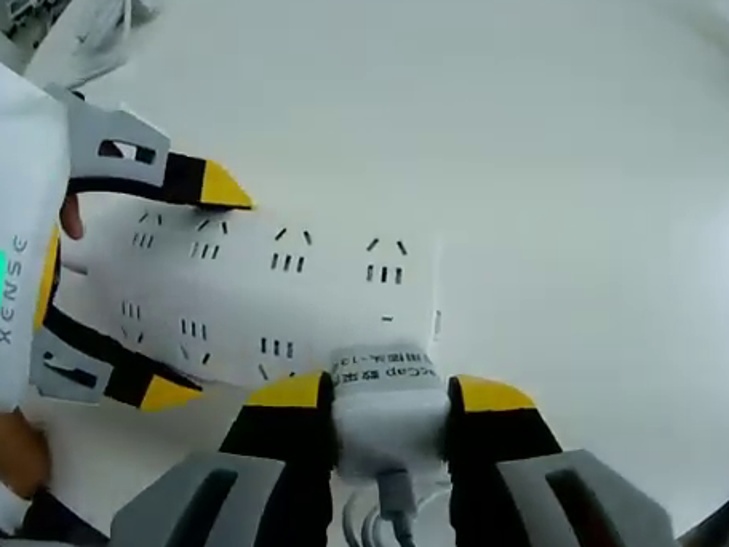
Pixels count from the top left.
1. Looking at this photo, would you say the charger at (387, 411) is nearer to the camera than the strip at (272, 290)? Write 1 for yes and 0 for no.
1
2. For the log: distance between pixel (165, 67) and pixel (330, 154)?
~7.1 inches.
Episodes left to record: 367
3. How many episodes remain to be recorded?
There are 367 episodes left to record.
4. what is distance between the charger at (387, 411) and the strip at (272, 290)
~3.5 inches.
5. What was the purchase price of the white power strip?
The price of the power strip cannot be determined from the photo.
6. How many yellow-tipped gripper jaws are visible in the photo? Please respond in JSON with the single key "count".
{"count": 4}
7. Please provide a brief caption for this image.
Robotic grippers handling a charger and power strip
